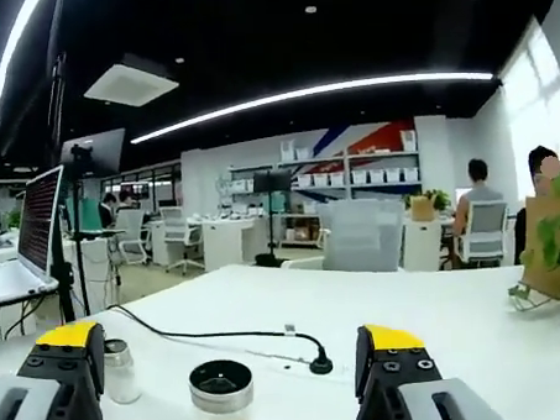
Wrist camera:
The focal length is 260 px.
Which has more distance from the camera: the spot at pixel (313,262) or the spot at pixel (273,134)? the spot at pixel (273,134)
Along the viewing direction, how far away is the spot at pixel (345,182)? ~464 centimetres
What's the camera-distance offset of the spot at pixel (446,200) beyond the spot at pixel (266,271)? ~154 centimetres
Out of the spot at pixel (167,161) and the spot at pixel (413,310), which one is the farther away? the spot at pixel (167,161)
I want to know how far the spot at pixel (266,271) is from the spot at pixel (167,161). ~530 centimetres
